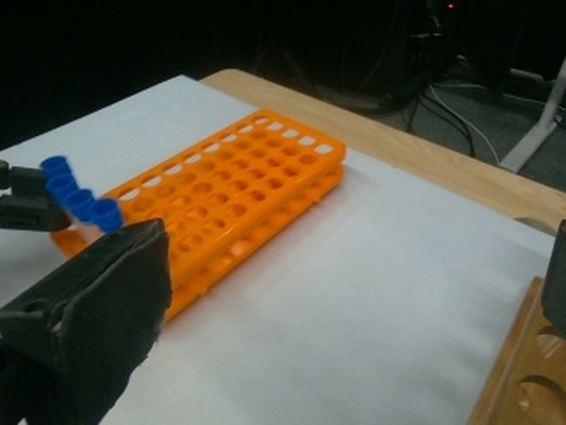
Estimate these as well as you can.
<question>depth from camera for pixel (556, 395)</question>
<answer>The depth is 0.218 m.</answer>
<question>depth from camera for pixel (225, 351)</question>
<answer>The depth is 0.282 m.</answer>
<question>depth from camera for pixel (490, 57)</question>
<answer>The depth is 1.532 m.</answer>
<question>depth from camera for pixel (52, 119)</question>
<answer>The depth is 1.016 m.</answer>
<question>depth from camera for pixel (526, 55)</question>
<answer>The depth is 1.783 m.</answer>
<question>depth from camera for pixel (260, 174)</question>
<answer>The depth is 0.357 m.</answer>
